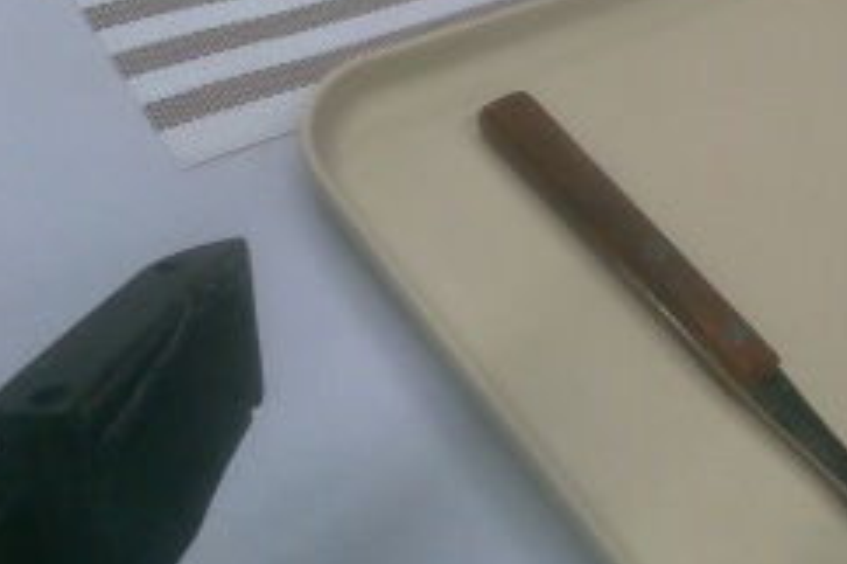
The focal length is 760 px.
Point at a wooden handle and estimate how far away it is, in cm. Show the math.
Position in the image: (526, 131)
Edges: (492, 102), (764, 374)
Size in pixels = √((764 - 492)² + (374 - 102)²) = 385 px
True size ≈ 9.8 cm
Distance = focal length · true size / size in pixels = 760 · 9.8 / 385 = 19.3 cm
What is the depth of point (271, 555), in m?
0.138
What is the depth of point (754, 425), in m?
0.170
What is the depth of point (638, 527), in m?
0.150
